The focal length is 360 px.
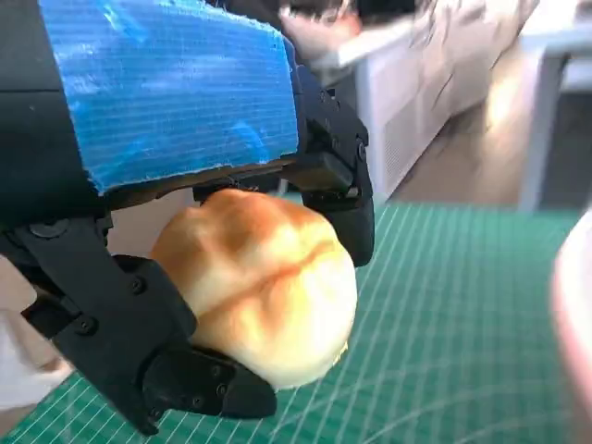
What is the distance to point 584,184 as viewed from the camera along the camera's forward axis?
1107 millimetres

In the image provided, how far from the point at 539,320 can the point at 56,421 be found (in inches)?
10.77

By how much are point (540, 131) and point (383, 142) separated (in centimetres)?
64.4

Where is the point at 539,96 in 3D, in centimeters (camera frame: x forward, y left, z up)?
(101.5, -69.2, 36.1)

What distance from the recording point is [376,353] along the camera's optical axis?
202mm

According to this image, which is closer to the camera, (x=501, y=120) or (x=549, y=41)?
(x=549, y=41)

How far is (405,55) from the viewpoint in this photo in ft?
5.27

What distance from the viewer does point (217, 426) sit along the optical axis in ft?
0.59

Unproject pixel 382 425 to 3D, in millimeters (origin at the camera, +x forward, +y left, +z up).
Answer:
(167, -41, -93)

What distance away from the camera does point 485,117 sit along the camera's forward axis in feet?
8.45

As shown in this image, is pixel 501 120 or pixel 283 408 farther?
pixel 501 120

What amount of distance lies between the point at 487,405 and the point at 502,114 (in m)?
2.89

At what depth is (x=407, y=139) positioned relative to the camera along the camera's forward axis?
1.88 meters

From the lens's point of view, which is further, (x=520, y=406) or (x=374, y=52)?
(x=374, y=52)

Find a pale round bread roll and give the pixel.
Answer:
(259, 295)

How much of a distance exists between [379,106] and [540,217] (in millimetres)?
1327

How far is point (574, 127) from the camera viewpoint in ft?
3.39

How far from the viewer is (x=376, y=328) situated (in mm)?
218
